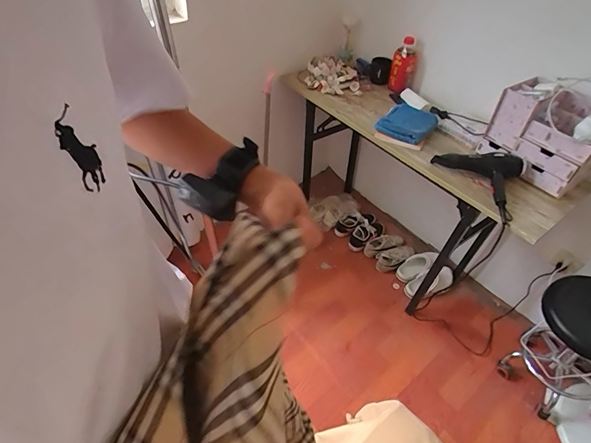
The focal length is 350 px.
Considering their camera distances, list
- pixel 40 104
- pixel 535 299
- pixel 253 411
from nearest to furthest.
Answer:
pixel 40 104 < pixel 253 411 < pixel 535 299

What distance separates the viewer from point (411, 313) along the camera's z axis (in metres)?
1.535

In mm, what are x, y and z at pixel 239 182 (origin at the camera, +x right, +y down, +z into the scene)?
(-62, -44, 393)

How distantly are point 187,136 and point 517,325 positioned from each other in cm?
159.8

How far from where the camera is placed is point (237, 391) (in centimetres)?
26.9

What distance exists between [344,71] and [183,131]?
124.5 centimetres

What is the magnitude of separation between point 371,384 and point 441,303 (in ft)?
1.583

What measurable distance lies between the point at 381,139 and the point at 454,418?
1037 millimetres

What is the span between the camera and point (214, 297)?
12.18 inches

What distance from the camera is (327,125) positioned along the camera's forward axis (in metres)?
1.641

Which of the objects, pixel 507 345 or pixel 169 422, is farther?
pixel 507 345

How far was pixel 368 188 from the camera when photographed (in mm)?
2008

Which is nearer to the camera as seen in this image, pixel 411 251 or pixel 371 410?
pixel 371 410

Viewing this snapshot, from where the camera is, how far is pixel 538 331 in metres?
1.362

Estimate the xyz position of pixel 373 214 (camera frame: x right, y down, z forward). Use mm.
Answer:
(439, -43, 1975)

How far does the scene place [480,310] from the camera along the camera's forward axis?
60.14 inches

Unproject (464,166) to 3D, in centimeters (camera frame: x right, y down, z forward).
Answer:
(52.3, -16.9, 107.3)

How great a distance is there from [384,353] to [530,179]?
33.51 inches

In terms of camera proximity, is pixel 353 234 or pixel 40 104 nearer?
pixel 40 104

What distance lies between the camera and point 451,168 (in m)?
1.107

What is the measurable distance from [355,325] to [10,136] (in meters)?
1.522

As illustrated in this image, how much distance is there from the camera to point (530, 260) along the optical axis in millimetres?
1366

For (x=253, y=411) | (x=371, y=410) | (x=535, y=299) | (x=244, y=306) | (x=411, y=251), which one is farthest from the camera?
(x=411, y=251)
